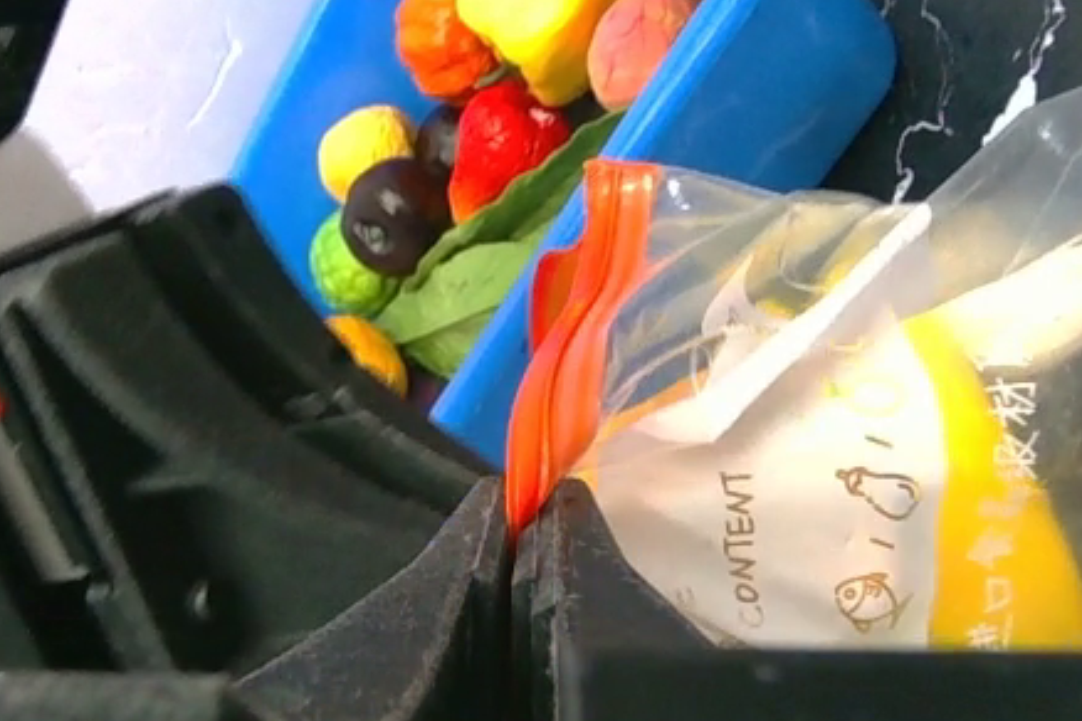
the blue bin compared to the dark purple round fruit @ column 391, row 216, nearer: blue bin
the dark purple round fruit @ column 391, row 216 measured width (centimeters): 5.1
